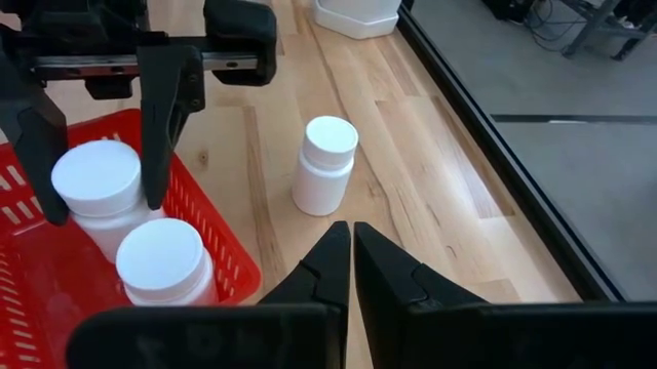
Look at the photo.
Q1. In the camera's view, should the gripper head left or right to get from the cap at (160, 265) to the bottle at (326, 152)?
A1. Right

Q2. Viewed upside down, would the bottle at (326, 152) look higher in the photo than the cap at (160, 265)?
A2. No

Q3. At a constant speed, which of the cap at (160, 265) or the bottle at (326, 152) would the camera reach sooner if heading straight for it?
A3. The cap

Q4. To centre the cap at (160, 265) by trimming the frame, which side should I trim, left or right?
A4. Right

